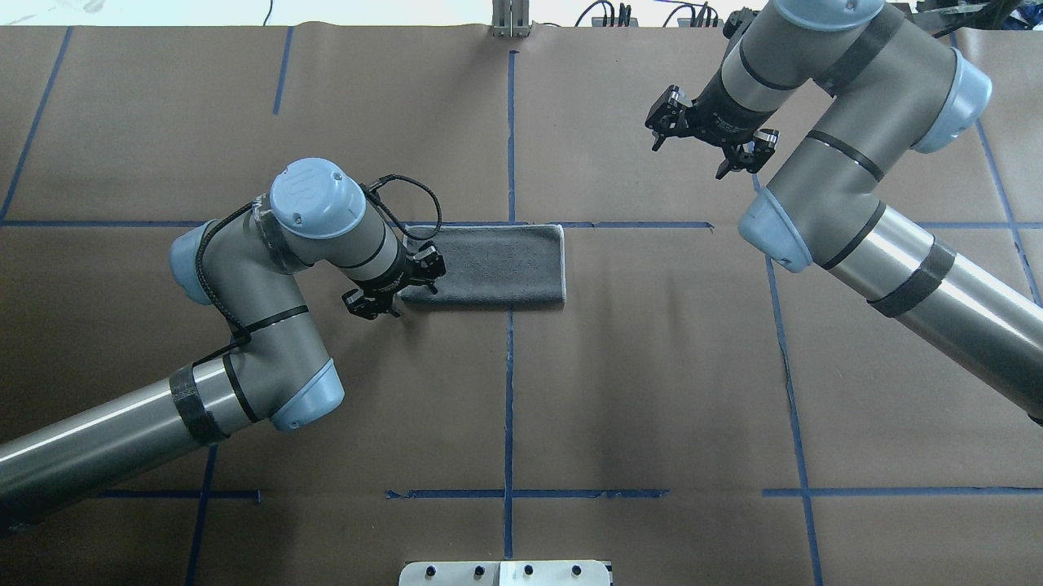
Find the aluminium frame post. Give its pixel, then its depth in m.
(510, 18), 0.991 m
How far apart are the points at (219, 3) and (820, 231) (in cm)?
126.3
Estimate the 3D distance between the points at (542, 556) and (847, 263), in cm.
50.2
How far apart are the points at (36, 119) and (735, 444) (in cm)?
122.7
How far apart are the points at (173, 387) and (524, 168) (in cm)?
59.7
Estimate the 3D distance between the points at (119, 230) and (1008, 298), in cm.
111.6
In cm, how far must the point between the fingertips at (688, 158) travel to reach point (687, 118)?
8.9
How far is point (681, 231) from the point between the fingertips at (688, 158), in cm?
16.7
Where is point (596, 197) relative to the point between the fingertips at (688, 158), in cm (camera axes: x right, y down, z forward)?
-10.0, 2.5, 16.1
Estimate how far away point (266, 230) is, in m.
0.542
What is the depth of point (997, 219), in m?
0.903
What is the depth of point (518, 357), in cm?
82.3
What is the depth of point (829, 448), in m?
0.785
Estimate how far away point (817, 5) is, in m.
0.449
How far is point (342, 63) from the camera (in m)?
1.012
